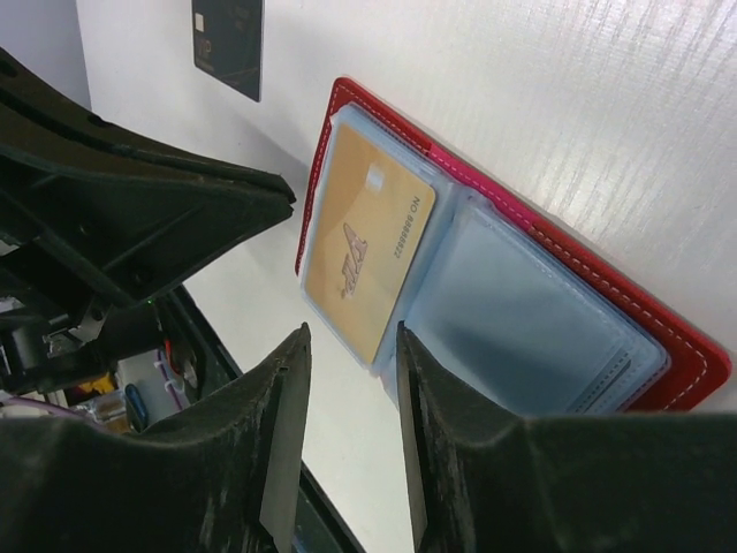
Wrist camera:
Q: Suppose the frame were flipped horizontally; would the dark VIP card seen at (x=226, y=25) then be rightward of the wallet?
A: yes
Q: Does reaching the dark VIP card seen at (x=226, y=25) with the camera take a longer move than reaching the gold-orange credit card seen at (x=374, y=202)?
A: yes
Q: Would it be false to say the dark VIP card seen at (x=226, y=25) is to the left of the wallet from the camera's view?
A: no
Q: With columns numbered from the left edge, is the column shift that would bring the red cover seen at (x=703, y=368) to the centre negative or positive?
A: negative
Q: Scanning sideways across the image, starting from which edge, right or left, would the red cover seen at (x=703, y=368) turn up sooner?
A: right
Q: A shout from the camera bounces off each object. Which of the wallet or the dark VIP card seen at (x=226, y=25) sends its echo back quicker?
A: the wallet
